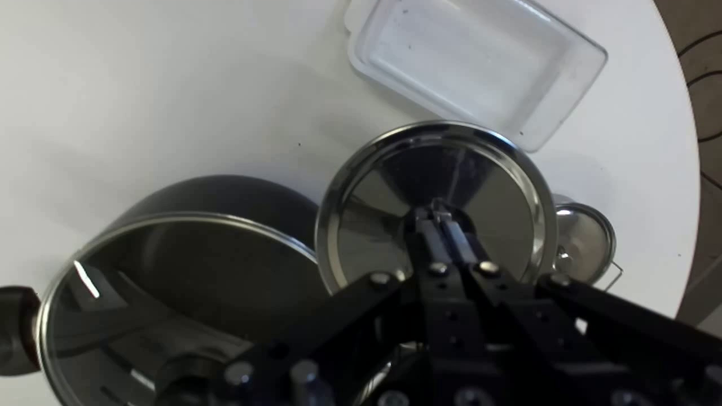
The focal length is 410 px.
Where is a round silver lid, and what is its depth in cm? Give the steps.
Pixel: (444, 161)
Endpoints: (319, 209), (550, 197)
Apparent span = sqrt((550 - 319)^2 + (209 - 197)^2) = 231 px
Physical span ≈ 10.6 cm
Depth = focal length * physical span / apparent span = 410 * 10.6 / 231 = 18.8 cm
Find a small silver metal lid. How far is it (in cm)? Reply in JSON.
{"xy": [588, 240], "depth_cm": 35.5}
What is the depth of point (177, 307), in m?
0.428
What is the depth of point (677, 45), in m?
1.045
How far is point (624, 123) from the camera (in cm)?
35.5
